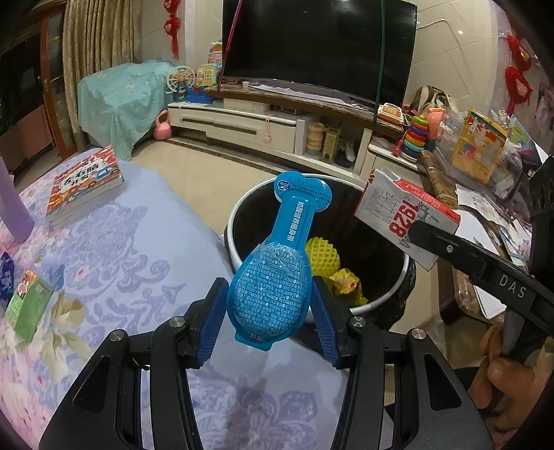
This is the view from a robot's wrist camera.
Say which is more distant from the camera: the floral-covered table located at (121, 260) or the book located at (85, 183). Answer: The book.
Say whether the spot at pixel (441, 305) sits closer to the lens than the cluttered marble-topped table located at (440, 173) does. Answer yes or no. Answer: Yes.
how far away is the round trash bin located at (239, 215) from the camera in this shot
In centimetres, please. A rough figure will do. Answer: 24 centimetres.
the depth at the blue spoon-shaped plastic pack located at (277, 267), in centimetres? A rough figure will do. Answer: 11 centimetres.
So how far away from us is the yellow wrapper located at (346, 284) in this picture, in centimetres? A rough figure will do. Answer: 26 centimetres.
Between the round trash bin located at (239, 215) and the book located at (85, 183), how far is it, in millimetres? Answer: 296 millimetres.
